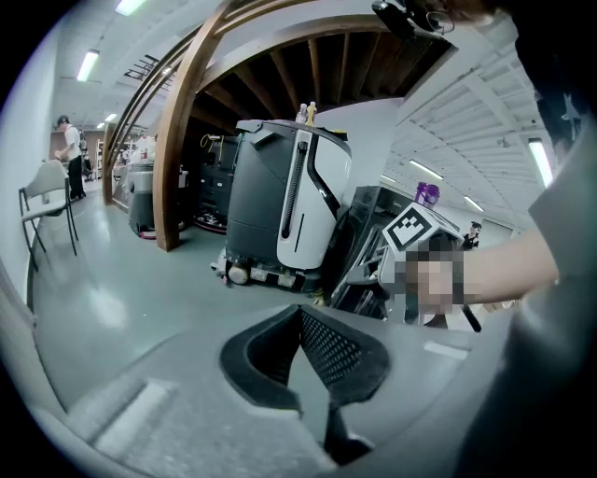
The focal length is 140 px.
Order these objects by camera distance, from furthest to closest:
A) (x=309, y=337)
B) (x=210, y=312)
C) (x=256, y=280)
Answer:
(x=256, y=280) > (x=210, y=312) > (x=309, y=337)

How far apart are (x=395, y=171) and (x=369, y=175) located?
355.4 centimetres

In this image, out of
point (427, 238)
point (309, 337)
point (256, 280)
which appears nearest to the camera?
point (309, 337)

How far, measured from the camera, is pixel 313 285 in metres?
0.963

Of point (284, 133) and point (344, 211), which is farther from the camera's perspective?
point (344, 211)

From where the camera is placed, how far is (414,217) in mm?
152

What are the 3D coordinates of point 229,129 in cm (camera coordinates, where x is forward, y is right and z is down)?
(131.3, -78.7, -126.5)

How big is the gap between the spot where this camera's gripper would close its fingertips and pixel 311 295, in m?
0.983

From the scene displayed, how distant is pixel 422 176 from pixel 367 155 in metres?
3.475

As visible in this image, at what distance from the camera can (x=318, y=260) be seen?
36.41 inches

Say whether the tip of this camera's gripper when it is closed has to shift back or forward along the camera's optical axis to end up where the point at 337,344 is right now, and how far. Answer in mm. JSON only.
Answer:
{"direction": "back", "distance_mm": 42}

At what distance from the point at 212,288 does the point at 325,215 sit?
0.859 metres

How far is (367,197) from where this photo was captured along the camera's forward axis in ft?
2.340

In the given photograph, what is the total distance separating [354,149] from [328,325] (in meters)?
2.175

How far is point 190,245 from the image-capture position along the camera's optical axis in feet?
3.680

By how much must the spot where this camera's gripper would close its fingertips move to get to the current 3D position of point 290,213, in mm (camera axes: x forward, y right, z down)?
(636, -45, -184)

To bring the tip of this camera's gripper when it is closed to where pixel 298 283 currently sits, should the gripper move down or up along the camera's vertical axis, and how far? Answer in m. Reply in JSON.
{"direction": "down", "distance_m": 0.264}

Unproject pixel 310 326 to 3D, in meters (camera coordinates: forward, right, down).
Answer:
(0.092, 0.009, 0.064)

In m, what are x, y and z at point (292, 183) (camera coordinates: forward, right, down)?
(0.694, -0.026, -0.278)

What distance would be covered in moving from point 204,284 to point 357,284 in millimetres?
978

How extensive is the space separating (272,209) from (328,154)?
415mm

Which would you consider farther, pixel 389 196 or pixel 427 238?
pixel 389 196

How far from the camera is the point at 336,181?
2.413 ft

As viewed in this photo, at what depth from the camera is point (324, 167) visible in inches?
27.00

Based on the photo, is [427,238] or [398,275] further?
[398,275]

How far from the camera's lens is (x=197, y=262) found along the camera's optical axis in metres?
0.968

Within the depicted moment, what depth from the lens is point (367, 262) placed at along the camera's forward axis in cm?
21.9
